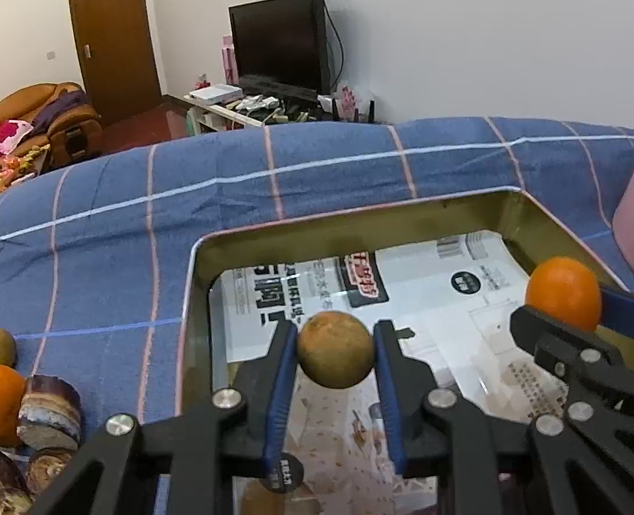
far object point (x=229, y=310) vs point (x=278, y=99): point (x=278, y=99)
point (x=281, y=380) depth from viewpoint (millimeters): 88
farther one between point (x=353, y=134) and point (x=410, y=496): point (x=353, y=134)
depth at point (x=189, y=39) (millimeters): 2612
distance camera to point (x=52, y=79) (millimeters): 2728
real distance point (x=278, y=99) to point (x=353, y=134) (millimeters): 1492
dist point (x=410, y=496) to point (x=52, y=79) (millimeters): 4392
